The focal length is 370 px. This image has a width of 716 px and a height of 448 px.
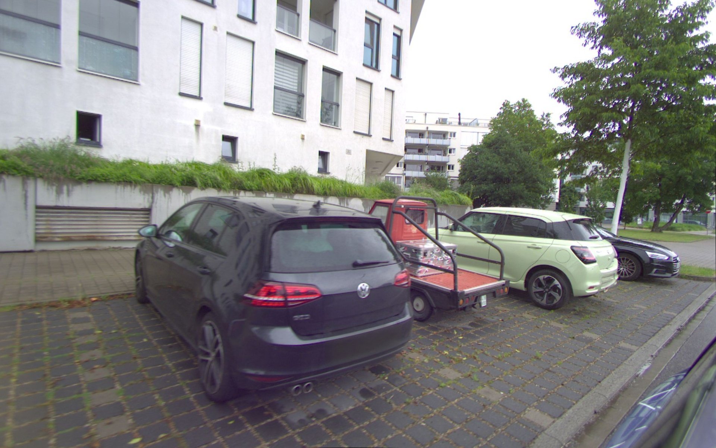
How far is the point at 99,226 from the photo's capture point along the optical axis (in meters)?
7.93

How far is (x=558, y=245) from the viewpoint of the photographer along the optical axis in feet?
18.7

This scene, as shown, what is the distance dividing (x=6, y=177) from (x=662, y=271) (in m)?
13.6

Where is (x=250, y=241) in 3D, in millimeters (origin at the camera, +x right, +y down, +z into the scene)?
(-739, 151, 2664)

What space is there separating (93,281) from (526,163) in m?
43.7

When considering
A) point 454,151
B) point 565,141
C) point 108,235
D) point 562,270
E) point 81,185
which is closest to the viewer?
point 562,270

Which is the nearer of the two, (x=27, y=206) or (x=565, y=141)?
(x=27, y=206)

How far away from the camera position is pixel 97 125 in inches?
410

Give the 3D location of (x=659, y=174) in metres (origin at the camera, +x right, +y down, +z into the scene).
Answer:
(28.59, -4.07, 34.53)

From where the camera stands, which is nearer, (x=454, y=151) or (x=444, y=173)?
(x=444, y=173)

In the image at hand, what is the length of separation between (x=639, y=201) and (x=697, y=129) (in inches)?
1299

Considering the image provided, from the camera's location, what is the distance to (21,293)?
450 cm

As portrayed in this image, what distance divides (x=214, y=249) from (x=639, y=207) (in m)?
44.7

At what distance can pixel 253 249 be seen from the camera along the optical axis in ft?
8.76

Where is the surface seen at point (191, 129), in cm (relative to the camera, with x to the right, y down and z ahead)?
(-512, -275, 1175)

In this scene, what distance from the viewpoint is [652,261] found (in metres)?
8.41

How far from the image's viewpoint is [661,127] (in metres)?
12.1

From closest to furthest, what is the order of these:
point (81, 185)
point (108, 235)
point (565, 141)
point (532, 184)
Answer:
point (81, 185), point (108, 235), point (565, 141), point (532, 184)

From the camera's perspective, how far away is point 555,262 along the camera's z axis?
5688mm

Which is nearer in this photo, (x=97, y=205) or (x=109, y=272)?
(x=109, y=272)

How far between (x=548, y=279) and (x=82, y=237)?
29.4 ft

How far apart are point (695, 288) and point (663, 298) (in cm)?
205

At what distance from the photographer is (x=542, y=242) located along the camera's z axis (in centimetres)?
589
